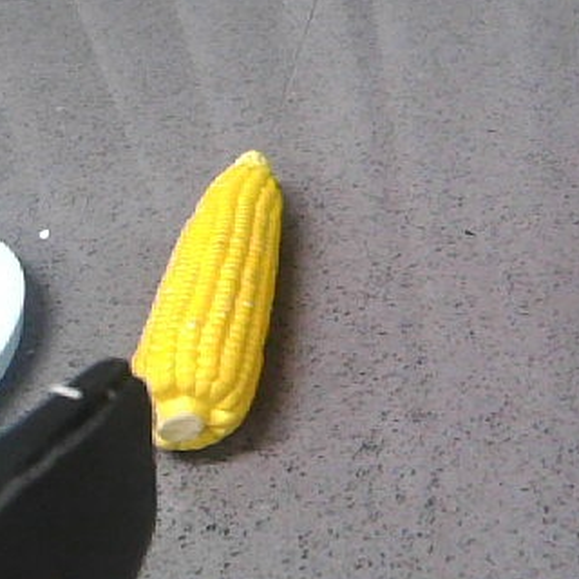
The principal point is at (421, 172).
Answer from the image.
<question>With the camera at the origin and axes x right, y forward, z up, what are the coordinates of the cob in cm?</question>
<answer>[-8.3, 33.7, -6.8]</answer>
